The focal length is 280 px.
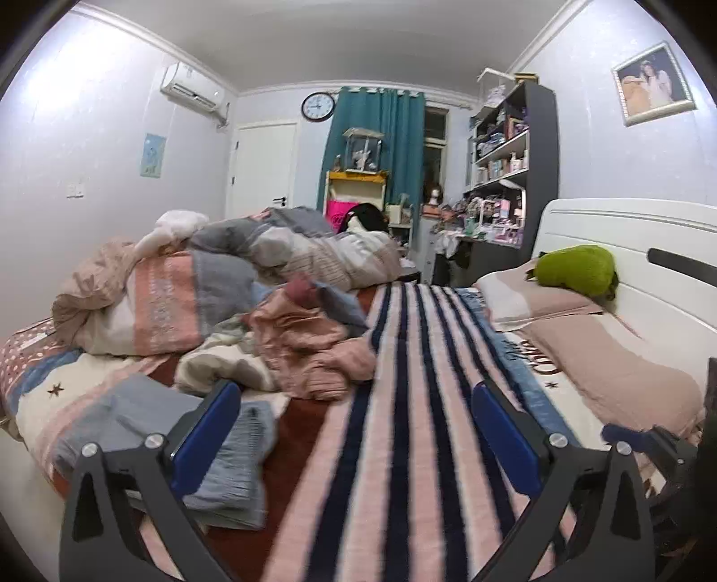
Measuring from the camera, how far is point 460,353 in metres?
0.70

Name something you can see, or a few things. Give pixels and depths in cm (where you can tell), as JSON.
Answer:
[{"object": "bunched quilt", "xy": [179, 286], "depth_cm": 53.7}, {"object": "bed", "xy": [35, 353]}, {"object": "green plush", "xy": [576, 268], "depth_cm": 77.4}]

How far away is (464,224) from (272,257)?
92.71 inches

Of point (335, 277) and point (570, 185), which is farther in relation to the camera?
point (570, 185)

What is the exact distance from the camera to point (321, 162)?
9.475 feet

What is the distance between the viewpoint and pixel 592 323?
65.3 centimetres

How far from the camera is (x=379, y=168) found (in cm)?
275.0

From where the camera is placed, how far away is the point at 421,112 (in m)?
2.52

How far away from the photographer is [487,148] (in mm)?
2013

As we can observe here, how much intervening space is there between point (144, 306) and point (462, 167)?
128.47 inches

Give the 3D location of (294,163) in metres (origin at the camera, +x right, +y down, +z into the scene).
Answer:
(-0.729, -1.645, 2.921)

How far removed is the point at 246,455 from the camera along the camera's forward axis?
10.45 inches

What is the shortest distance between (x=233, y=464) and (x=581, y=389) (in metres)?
0.71

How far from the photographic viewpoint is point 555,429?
0.38 meters

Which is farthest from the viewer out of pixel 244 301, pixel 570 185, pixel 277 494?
pixel 570 185

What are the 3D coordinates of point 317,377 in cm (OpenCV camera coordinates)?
(-6.5, 12.8, 45.2)

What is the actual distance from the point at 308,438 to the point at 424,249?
2.94 m

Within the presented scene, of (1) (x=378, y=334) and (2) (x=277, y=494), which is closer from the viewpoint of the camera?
(2) (x=277, y=494)
